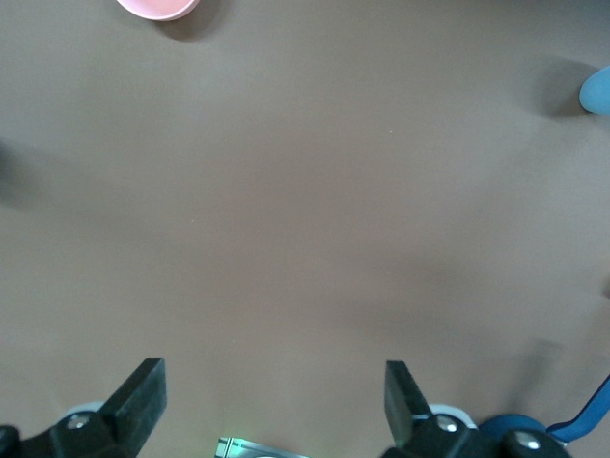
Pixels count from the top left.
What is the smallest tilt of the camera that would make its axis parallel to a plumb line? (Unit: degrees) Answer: 14 deg
